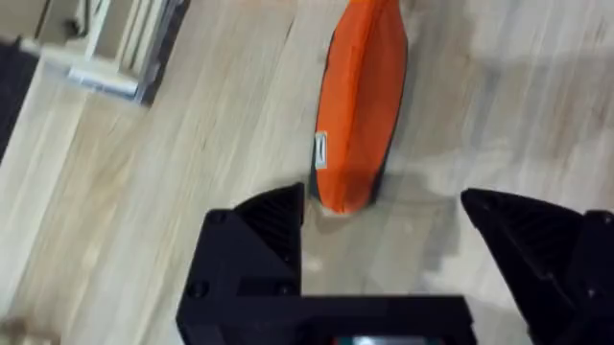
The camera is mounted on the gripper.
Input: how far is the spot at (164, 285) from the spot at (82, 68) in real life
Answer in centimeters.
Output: about 27.0 centimeters
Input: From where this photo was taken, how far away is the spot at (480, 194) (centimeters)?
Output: about 19.0 centimeters
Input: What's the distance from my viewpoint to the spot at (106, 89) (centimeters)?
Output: about 42.0 centimeters
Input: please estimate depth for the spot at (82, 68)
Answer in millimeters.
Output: about 399 millimeters
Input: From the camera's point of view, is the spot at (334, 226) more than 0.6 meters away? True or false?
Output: false
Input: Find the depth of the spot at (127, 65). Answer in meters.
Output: about 0.394 meters
